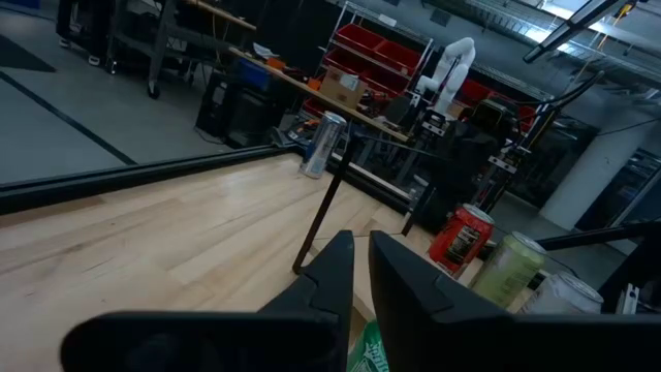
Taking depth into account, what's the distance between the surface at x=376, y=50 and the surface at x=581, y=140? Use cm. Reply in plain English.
Measured point to point, the surface at x=376, y=50 and the surface at x=581, y=140 are 284.3 cm apart.
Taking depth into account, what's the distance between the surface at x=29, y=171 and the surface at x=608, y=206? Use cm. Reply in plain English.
Measured point to point, the surface at x=29, y=171 and the surface at x=608, y=206 are 567.7 cm apart.
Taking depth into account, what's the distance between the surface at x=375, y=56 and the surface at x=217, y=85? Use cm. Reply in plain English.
Measured point to point, the surface at x=375, y=56 and the surface at x=217, y=85 are 204.6 cm apart.
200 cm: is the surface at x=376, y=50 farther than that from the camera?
Yes
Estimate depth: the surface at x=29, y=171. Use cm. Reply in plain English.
The distance from the camera to the surface at x=29, y=171 is 163.9 cm.
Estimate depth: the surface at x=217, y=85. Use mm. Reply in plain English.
Looking through the camera, the surface at x=217, y=85 is about 3071 mm away.
